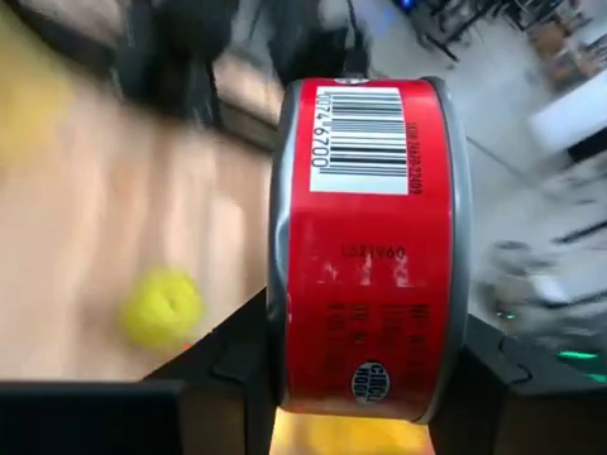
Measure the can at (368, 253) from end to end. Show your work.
Physical size ≈ 6.8 cm
Edge pixels: (363, 416), (374, 80)
Size in pixels = √((374 - 363)² + (416 - 80)²) = 336 px
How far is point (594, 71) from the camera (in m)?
4.44
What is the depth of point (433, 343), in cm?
7.0
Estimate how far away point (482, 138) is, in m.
4.28
